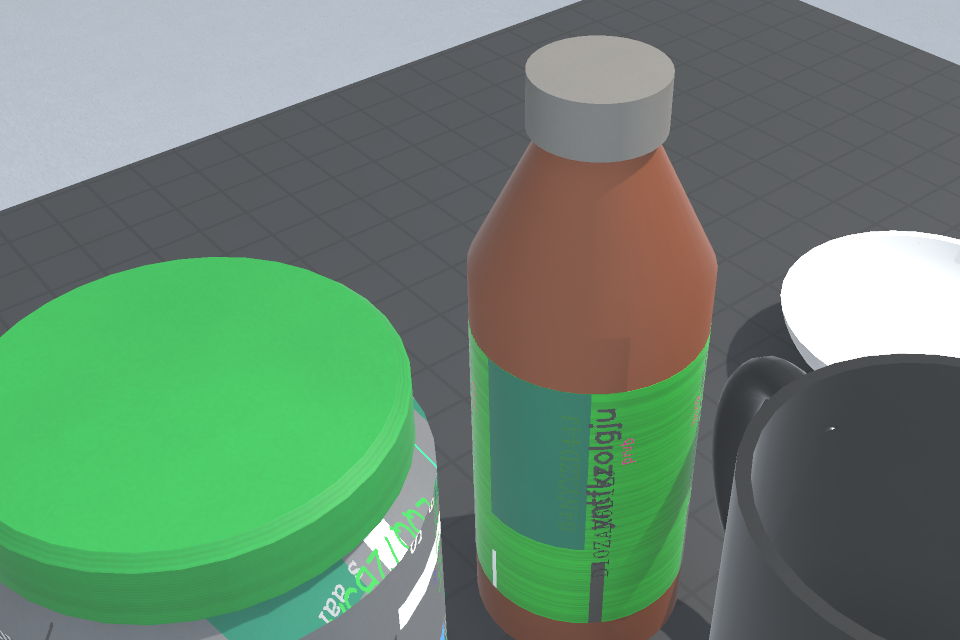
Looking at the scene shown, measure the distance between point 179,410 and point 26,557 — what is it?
32mm

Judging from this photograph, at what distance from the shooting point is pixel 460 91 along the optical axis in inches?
22.40

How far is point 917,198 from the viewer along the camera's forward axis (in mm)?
490

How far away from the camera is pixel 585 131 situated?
240 mm

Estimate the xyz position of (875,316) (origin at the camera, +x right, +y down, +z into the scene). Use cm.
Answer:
(13.6, -0.1, 42.4)

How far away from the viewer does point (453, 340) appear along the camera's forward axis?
0.426 metres

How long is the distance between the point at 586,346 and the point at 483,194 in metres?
0.251

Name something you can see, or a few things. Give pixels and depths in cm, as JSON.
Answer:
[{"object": "mug", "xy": [839, 500], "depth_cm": 28.1}]

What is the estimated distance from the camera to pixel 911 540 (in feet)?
0.944

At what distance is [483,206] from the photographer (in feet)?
1.615

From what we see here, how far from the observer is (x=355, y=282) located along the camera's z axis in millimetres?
454

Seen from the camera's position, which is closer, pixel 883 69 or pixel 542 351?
pixel 542 351

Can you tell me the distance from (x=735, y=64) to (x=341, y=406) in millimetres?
442

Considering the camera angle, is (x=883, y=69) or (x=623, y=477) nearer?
(x=623, y=477)

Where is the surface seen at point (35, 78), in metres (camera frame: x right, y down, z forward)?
(-0.864, -0.469, 2.388)

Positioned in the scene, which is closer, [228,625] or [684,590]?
[228,625]

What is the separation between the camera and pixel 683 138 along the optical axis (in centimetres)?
53.1

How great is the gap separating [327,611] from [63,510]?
0.041 metres
